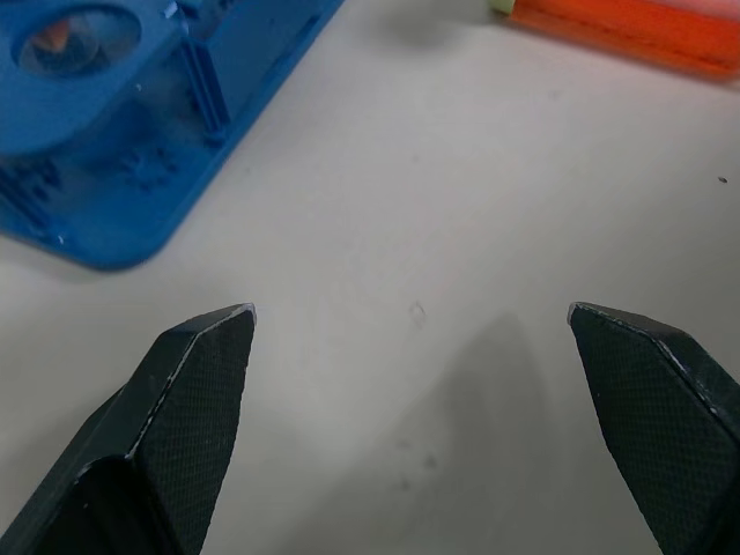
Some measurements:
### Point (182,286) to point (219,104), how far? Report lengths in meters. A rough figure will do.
Approximately 0.06 m

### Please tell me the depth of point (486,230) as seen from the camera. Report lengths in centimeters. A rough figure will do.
Approximately 13 cm

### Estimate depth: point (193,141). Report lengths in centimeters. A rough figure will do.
Approximately 14 cm

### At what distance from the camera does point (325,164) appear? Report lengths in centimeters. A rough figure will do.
Approximately 14 cm

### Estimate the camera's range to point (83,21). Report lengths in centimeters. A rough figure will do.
Approximately 11 cm

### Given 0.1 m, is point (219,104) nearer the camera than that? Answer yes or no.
No

